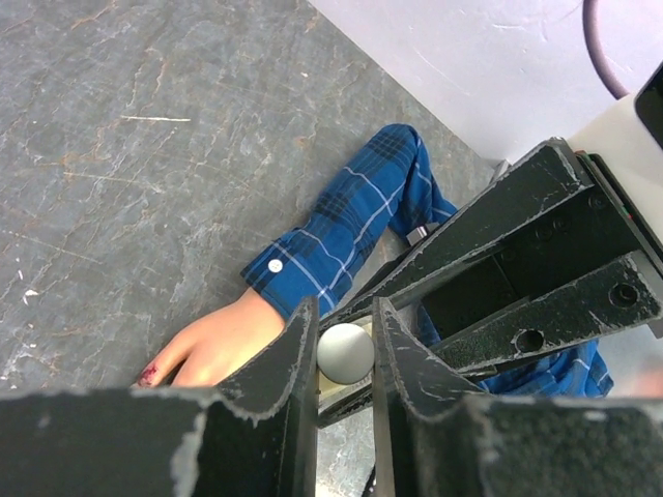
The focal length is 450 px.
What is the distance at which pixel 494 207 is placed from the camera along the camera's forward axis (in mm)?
157

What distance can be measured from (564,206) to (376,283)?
0.074 metres

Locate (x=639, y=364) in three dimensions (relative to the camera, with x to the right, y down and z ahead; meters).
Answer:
(0.513, 0.194, 0.712)

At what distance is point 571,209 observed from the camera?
0.156 m

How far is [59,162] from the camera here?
41.7cm

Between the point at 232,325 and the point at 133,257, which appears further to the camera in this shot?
the point at 133,257

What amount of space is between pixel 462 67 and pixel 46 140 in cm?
58.9

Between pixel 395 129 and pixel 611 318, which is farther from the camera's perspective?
pixel 395 129

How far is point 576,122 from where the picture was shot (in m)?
0.683

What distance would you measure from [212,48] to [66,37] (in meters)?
0.160

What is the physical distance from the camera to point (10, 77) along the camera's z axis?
0.431m

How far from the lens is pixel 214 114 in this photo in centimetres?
52.4

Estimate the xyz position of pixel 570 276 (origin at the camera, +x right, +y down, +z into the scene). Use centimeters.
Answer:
(8.9, 1.1, 16.1)

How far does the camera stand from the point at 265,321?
396 millimetres

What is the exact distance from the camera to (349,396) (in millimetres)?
155

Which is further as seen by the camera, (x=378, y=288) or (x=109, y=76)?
(x=109, y=76)

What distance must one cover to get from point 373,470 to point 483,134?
581 millimetres

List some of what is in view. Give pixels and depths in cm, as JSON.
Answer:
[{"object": "blue plaid sleeve", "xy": [343, 222], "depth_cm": 48.3}]
